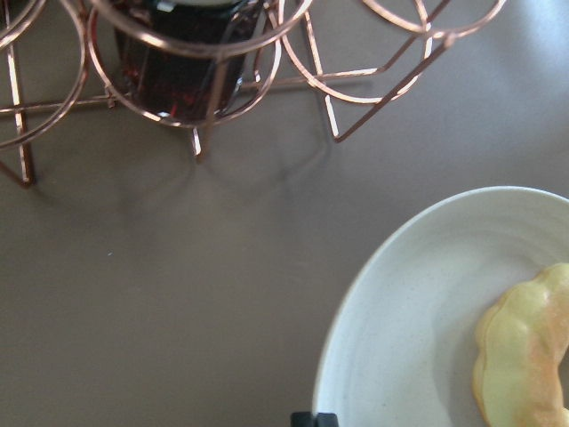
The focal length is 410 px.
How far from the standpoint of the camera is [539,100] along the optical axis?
39.2 centimetres

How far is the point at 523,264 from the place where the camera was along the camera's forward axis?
209 mm

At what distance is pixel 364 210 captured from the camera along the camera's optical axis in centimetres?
32.2

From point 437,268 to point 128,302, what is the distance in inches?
7.25

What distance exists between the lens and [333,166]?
1.057 ft

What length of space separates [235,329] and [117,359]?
0.073m

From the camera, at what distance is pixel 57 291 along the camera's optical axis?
24.9 cm

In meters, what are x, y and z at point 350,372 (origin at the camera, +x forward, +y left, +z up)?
(0.179, -0.029, -0.068)

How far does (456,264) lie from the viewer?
0.203 meters

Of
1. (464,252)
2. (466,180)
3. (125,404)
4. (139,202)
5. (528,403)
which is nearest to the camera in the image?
(528,403)

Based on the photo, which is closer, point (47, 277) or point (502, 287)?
point (502, 287)

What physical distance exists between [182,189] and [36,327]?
0.396ft

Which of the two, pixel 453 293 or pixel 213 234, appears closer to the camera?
pixel 453 293

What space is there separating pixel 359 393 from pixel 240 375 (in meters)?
0.111

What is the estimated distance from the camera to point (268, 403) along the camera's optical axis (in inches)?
10.57

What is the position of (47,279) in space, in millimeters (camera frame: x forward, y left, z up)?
(249, 143, -39)

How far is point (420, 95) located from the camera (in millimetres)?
357

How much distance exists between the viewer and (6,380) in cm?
23.4

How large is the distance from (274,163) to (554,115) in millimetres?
285

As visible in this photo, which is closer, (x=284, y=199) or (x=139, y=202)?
(x=139, y=202)

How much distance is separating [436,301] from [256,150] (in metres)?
0.168

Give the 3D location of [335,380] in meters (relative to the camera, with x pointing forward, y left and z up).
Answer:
(0.174, -0.021, -0.069)

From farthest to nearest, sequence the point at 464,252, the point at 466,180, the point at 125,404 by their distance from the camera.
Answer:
the point at 466,180 → the point at 125,404 → the point at 464,252
